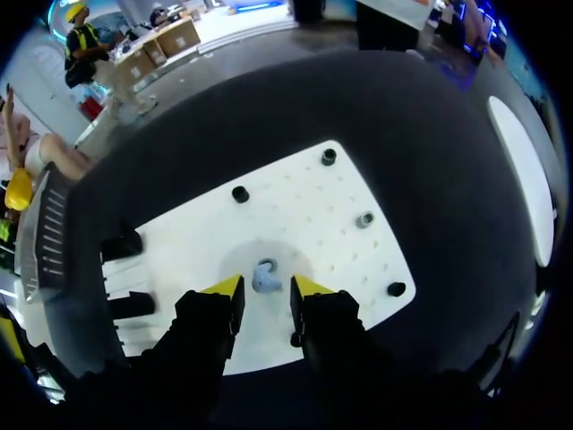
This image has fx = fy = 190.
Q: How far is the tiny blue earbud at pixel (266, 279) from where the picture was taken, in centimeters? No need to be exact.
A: Roughly 10 cm from the viewpoint.
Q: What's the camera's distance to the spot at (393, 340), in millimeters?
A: Roughly 103 mm from the viewpoint.
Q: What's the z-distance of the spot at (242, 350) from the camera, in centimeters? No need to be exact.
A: The spot at (242, 350) sits about 11 cm away.
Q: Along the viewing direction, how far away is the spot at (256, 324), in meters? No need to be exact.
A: Depth: 0.12 m.
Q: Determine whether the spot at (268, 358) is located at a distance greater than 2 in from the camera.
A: Yes
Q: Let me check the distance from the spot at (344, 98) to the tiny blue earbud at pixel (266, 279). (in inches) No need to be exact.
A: That's roughly 8 in.
